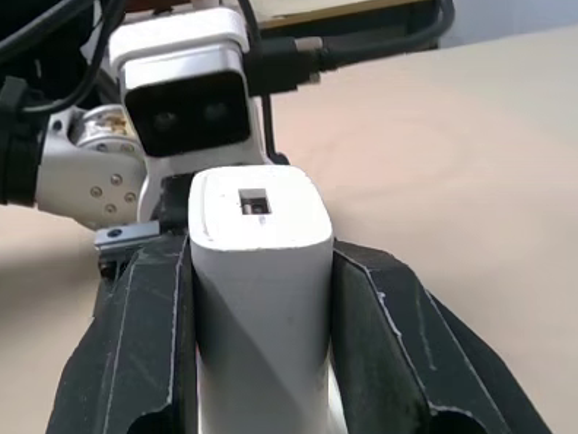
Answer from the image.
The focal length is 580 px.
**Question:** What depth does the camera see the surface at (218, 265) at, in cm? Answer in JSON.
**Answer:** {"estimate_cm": 8.5}

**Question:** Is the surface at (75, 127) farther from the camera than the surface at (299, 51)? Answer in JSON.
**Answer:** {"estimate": true}

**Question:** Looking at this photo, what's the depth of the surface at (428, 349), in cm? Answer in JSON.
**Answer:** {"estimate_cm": 6.8}

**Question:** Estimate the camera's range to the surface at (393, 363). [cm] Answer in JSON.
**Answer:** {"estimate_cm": 6.9}

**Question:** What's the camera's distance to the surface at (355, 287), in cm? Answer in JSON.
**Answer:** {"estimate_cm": 8.4}

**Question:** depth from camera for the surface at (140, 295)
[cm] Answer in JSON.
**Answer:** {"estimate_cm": 7.3}

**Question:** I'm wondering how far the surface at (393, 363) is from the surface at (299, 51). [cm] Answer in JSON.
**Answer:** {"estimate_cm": 16.3}

